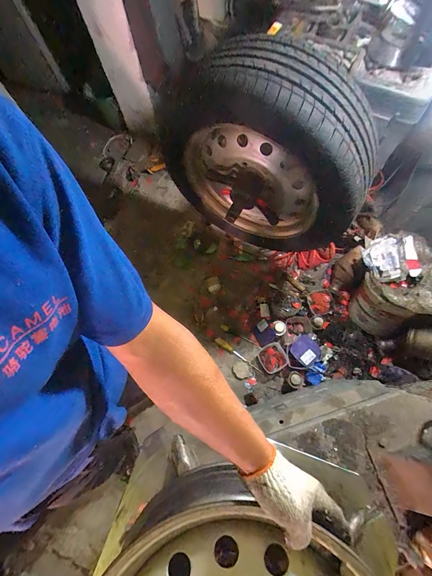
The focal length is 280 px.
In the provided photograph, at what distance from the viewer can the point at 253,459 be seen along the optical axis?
1.173 feet

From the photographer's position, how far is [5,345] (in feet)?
0.641

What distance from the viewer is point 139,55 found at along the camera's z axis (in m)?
1.143

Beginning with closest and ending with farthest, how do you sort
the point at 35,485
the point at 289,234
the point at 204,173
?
the point at 35,485 → the point at 204,173 → the point at 289,234

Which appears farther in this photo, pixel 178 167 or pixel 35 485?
pixel 178 167

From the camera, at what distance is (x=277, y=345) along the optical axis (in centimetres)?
130.6

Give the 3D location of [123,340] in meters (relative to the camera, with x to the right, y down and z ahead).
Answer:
(-0.104, 0.059, 0.315)

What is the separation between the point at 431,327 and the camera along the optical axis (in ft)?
3.710

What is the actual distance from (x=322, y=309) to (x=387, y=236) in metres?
0.416

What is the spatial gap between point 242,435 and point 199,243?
1225 mm

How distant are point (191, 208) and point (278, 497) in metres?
1.317

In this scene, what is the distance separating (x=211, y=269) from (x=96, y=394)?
111.7 cm

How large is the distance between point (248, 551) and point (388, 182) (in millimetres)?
1553

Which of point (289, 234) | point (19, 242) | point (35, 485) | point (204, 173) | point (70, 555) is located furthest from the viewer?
point (70, 555)

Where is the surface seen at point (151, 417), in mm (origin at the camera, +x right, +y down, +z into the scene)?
(-278, 555, 1206)

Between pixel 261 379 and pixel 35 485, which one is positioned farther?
pixel 261 379

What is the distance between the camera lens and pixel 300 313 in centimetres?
134.4

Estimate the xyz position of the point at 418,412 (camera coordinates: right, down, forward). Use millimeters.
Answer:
(563, 345, 780)

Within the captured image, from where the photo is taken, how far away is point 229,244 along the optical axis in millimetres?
1457

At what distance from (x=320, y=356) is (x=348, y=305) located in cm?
28.8

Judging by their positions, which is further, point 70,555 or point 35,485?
point 70,555

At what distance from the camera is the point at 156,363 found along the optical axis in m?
0.347

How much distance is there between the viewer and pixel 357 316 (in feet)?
4.283
